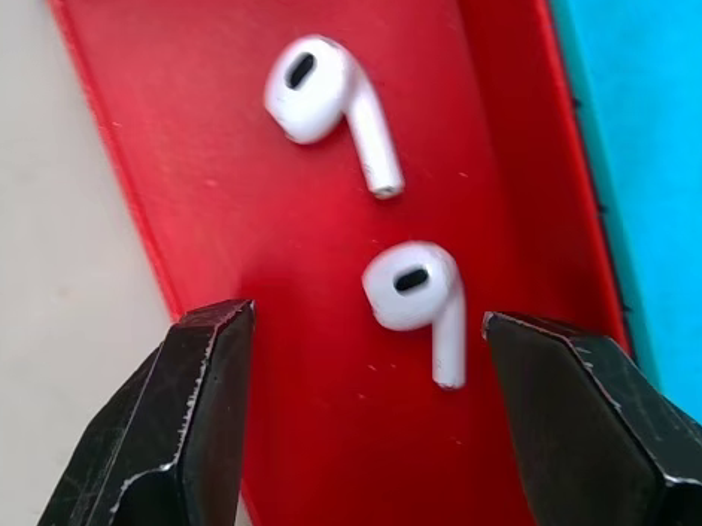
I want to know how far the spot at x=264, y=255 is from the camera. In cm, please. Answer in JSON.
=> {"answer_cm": 11}
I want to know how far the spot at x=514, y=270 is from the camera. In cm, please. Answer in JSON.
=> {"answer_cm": 12}
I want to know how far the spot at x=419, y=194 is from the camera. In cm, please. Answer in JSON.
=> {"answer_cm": 11}
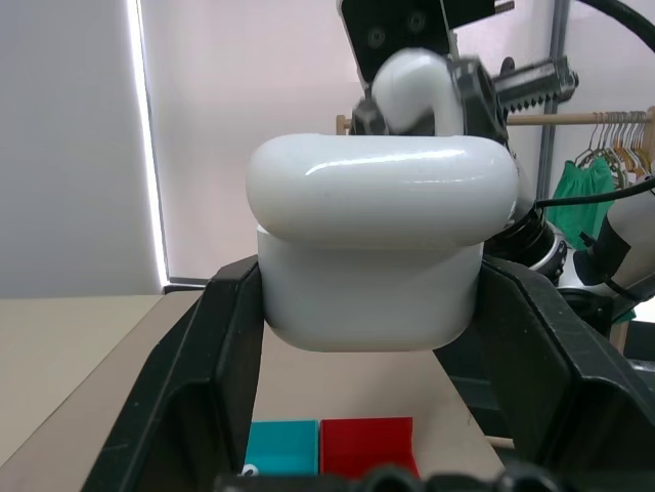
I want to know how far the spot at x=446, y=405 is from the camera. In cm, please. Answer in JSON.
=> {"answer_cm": 36}
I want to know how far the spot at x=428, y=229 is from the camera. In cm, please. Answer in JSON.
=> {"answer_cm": 7}
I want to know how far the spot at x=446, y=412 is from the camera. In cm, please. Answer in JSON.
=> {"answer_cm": 35}
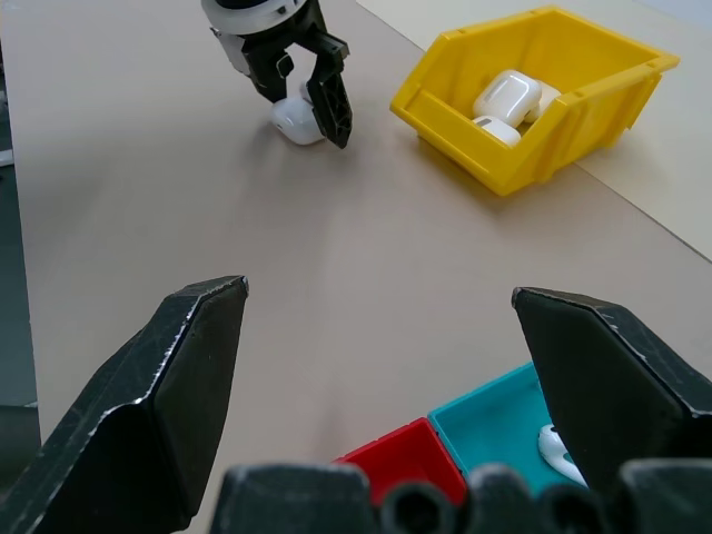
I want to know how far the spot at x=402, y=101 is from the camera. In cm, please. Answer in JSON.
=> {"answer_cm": 34}
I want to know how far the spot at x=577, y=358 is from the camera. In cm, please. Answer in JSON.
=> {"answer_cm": 8}
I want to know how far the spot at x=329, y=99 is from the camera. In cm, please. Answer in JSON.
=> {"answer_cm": 31}
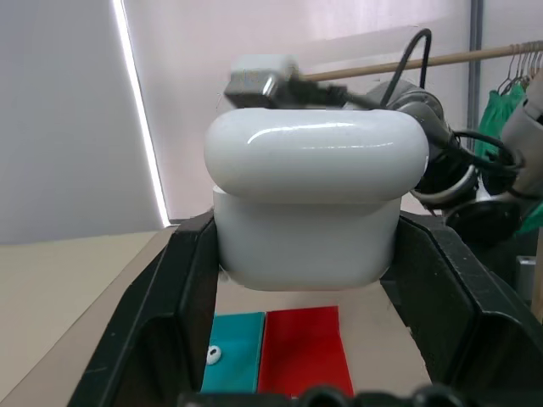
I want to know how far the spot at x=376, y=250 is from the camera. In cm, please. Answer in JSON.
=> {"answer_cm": 9}
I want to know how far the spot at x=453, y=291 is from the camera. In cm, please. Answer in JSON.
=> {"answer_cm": 6}
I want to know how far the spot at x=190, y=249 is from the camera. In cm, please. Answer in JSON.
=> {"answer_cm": 8}
